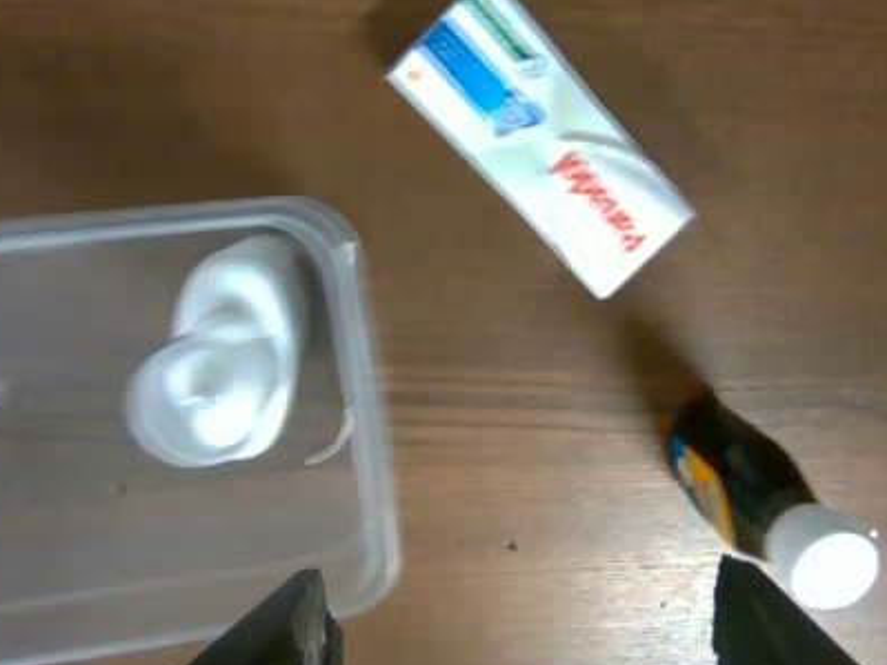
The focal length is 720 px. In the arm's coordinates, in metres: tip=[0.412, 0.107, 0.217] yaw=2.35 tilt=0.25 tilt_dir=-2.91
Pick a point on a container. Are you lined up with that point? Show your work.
Container: pixel (7, 546)
Going straight down, the gripper lands at: (428, 314)
Gap right in the image ≈ -0.187 m
Gap up in the image ≈ -0.100 m
Image right, in the arm's axes = (cos(yaw), sin(yaw)) = (cos(2.35), sin(2.35)) = (-0.703, 0.711)
Image up, in the arm's axes = (-sin(yaw), cos(yaw)) = (-0.711, -0.703)
Move = gap right × image right + gap up × image up = -0.187 × (-0.703, 0.711) + (-0.100) × (-0.711, -0.703) = (0.203, -0.063) m
New position = tip + move = (0.412, 0.107) + (0.203, -0.063) = (0.615, 0.044) m
Length of the move = √(0.203² + (-0.063)²) = 0.213 m
Lined up (within 0.02 m)? 0.213 ≥ 0.02, so no
